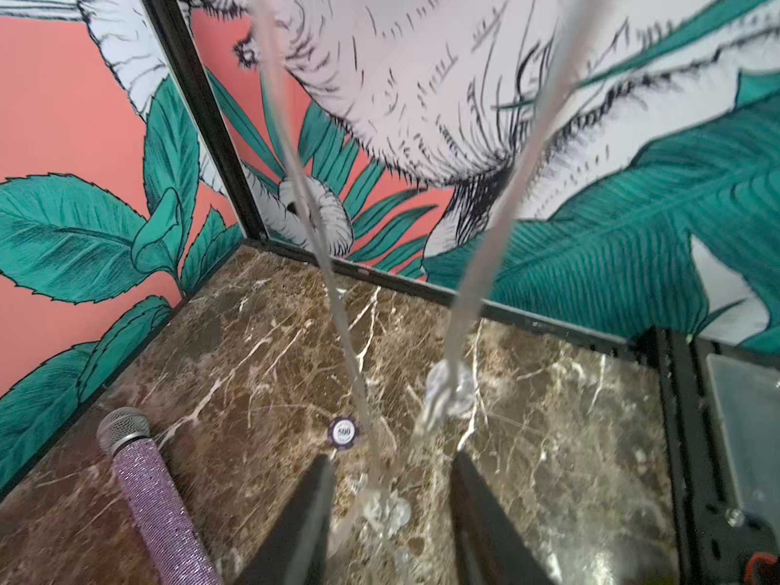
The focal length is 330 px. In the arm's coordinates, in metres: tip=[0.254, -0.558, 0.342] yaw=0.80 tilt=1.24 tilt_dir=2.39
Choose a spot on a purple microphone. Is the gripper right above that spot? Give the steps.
Purple microphone: pixel (158, 501)
Going straight down, the gripper lands at: (408, 578)
Error right in the image ≈ -0.259 m
Error up in the image ≈ 0.057 m
Image right, in the arm's axes = (cos(yaw), sin(yaw)) = (cos(0.80), sin(0.80)) = (0.697, 0.717)
Image up, in the arm's axes = (-sin(yaw), cos(yaw)) = (-0.717, 0.697)
Move = error right × image right + error up × image up = -0.259 × (0.697, 0.717) + 0.057 × (-0.717, 0.697) = (-0.221, -0.146) m
Goal = tip + move = (0.254, -0.558) + (-0.221, -0.146) = (0.033, -0.704) m
Length of the move = √((-0.221)² + (-0.146)²) = 0.265 m
Lined up (within 0.02 m)? 0.265 ≥ 0.02, so no
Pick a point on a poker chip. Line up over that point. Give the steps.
Poker chip: pixel (342, 431)
Going straight down, the gripper lands at: (408, 578)
Error right in the image ≈ -0.077 m
Error up in the image ≈ 0.132 m
Image right, in the arm's axes = (cos(yaw), sin(yaw)) = (cos(0.80), sin(0.80)) = (0.697, 0.717)
Image up, in the arm's axes = (-sin(yaw), cos(yaw)) = (-0.717, 0.697)
Move = error right × image right + error up × image up = -0.077 × (0.697, 0.717) + 0.132 × (-0.717, 0.697) = (-0.148, 0.037) m
Goal = tip + move = (0.254, -0.558) + (-0.148, 0.037) = (0.106, -0.521) m
Length of the move = √((-0.148)² + 0.037²) = 0.153 m
Lined up to begin with (within 0.02 m)? 0.153 ≥ 0.02, so no
